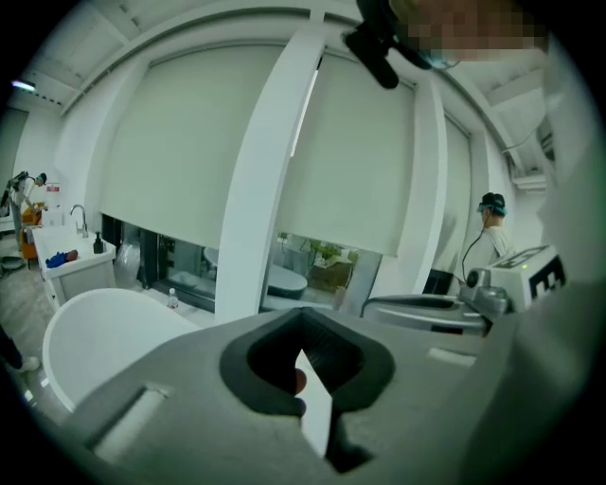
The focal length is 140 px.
The spot at (224, 224): more than 40 centimeters from the lens or not?
1) No
2) Yes
-> 2)
The spot at (230, 254): more than 35 centimeters from the lens or not?
1) No
2) Yes
-> 2)
The spot at (431, 198): more than 51 centimeters from the lens or not?
1) Yes
2) No
-> 1)
The spot at (275, 291): more than 78 centimeters from the lens or not?
1) No
2) Yes
-> 2)
